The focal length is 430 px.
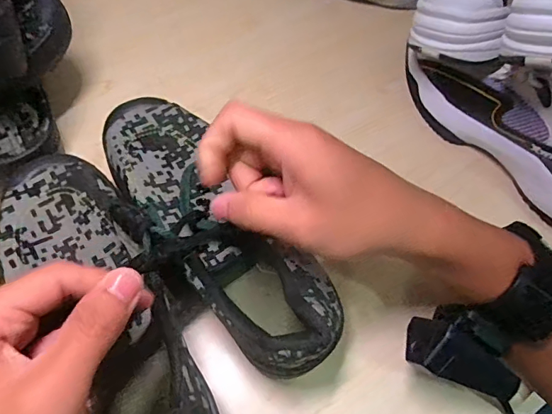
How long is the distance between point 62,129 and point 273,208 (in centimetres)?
26.0

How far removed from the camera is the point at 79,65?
427 mm

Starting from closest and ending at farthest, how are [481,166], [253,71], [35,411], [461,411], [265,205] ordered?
1. [35,411]
2. [265,205]
3. [461,411]
4. [481,166]
5. [253,71]

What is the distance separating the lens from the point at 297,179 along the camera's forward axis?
0.737 ft

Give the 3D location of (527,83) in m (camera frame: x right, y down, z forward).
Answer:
(0.198, -0.097, 0.338)

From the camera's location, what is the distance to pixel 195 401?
22.6 cm

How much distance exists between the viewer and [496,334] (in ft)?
0.836

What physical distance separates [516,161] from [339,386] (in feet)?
0.777

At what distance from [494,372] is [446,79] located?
260mm

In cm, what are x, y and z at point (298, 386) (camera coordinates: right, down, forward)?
(1.6, 12.3, 29.5)

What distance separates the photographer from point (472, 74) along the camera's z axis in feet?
1.239

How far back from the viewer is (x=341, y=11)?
0.493 metres

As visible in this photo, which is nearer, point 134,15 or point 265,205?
point 265,205

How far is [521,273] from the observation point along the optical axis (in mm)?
241

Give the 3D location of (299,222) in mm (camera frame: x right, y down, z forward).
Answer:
(12, 8, 226)

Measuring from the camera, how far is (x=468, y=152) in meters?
0.398

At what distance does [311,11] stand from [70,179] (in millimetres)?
331

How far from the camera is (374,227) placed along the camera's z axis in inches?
8.71

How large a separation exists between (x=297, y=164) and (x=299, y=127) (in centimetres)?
1.9

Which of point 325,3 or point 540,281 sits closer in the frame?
point 540,281

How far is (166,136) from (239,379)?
19.2cm

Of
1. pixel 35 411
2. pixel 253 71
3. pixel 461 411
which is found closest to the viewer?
pixel 35 411

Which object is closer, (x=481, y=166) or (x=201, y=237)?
(x=201, y=237)
